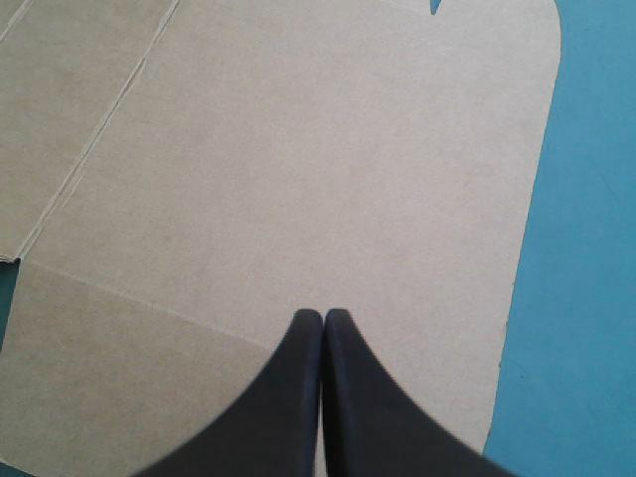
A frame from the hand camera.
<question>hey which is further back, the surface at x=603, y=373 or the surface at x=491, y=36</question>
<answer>the surface at x=491, y=36</answer>
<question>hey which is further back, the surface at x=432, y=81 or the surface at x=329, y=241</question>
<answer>the surface at x=432, y=81</answer>
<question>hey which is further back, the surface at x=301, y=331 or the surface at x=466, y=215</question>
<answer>the surface at x=466, y=215</answer>
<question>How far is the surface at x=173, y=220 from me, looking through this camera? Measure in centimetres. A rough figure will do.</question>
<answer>30 cm</answer>
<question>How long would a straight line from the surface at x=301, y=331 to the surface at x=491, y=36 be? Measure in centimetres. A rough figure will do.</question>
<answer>34 cm</answer>
